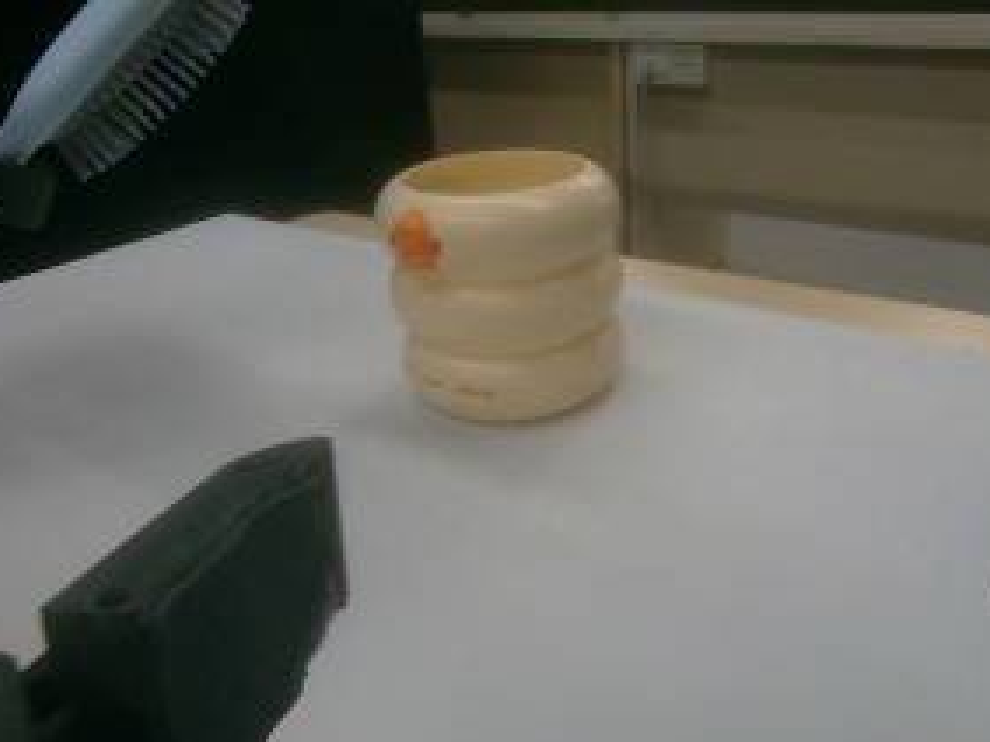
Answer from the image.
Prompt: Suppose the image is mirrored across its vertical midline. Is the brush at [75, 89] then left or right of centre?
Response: Right.

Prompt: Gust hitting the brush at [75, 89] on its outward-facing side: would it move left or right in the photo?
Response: Right.

